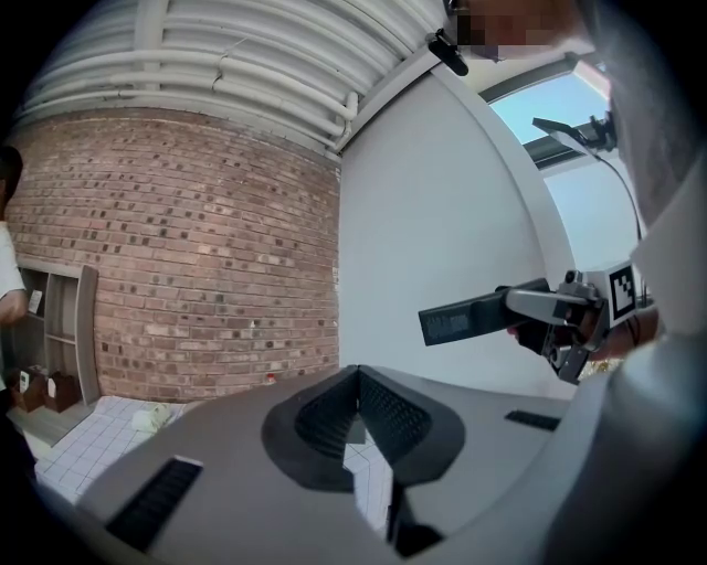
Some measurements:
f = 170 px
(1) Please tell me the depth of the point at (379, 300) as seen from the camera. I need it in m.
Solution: Looks like 0.842 m.
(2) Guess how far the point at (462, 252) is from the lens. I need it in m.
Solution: Roughly 0.544 m.
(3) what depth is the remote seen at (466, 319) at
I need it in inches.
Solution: Roughly 7.0 in.
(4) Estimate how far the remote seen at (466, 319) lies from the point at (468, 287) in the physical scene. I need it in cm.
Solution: Somewhere around 42.9 cm.
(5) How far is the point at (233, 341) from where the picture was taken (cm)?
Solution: I'd estimate 70.4 cm.
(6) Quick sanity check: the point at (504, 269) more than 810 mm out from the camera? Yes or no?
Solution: No
